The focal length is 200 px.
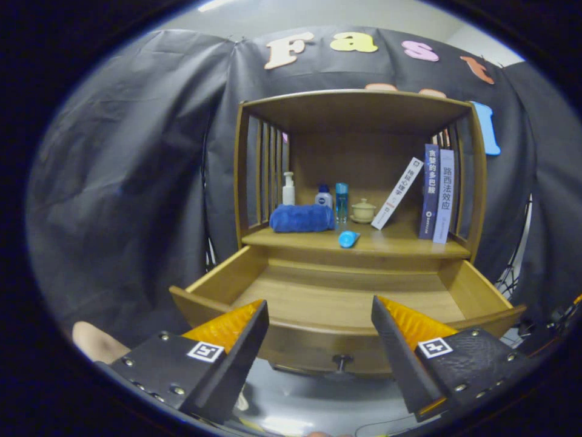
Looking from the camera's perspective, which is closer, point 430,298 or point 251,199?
point 430,298

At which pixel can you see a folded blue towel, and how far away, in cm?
(301, 219), 51.3 cm

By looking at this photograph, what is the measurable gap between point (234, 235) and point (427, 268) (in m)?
0.761

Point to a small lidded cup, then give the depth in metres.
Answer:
(362, 211), 0.593 metres

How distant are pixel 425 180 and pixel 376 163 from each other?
0.948 feet

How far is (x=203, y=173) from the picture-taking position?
2.725ft

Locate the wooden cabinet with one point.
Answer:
(356, 109)

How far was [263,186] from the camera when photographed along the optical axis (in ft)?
2.020

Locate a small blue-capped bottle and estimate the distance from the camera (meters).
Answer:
(323, 197), 0.678 meters

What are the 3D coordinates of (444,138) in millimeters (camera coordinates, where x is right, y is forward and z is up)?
(455, 429, 296)

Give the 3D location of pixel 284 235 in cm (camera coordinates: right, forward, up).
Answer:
(-1.6, 49.3, -4.7)

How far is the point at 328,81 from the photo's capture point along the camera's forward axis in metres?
0.694

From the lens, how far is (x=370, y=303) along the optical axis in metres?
0.354

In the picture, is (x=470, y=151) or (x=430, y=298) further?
(x=470, y=151)

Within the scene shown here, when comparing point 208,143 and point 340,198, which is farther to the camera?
point 208,143

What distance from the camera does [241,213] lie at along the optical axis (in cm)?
47.7

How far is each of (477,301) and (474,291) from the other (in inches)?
1.09

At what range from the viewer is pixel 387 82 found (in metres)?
0.612

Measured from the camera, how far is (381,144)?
633 millimetres

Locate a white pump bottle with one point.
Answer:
[288,189]

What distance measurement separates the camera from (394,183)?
64.1cm

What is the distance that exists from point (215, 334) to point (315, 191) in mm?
709

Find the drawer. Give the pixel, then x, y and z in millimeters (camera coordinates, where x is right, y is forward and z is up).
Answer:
(347, 304), at (111, 365, -205)
